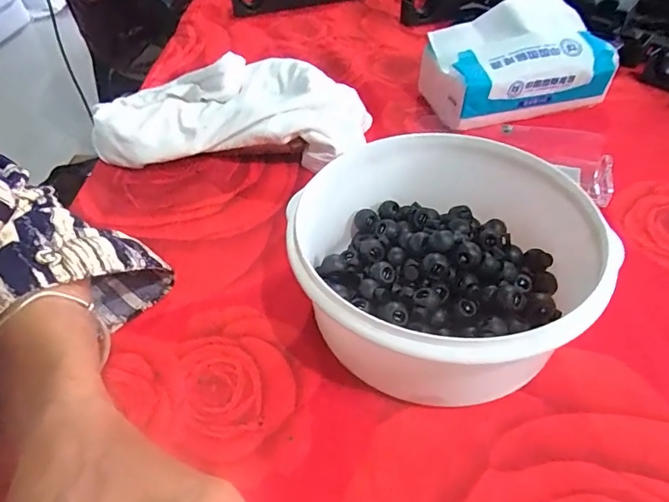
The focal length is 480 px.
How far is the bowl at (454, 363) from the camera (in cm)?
27.3
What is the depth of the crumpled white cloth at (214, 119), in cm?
42.5
